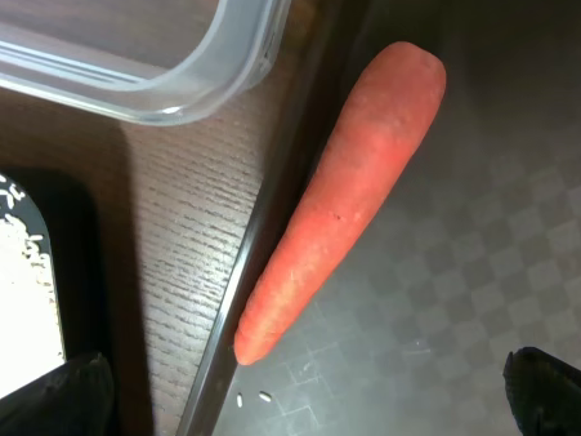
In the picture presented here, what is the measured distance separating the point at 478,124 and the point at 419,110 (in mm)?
41

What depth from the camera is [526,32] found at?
0.15 metres

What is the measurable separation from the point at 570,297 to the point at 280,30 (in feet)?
0.53

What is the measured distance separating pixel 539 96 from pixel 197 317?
169 millimetres

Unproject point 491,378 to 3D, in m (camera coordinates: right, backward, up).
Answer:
(0.091, -0.184, -0.073)

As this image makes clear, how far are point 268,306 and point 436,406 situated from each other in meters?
0.10

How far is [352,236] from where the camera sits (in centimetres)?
15.1

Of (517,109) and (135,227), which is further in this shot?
(135,227)

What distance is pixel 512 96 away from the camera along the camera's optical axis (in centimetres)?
15.7

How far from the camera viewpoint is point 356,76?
161 mm

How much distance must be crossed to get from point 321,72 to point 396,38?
0.03m

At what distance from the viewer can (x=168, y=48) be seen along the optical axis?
6.56 inches

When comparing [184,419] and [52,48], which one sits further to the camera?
[184,419]

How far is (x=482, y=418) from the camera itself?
0.620 feet

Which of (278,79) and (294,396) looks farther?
(294,396)

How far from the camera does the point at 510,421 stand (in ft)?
0.62

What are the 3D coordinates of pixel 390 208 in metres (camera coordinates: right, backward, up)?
(0.042, -0.171, 0.004)

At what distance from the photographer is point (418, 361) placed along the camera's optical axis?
0.608ft

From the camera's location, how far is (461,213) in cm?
16.9

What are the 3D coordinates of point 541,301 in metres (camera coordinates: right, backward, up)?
(0.108, -0.173, -0.036)

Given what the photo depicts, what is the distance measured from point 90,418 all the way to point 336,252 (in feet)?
0.30
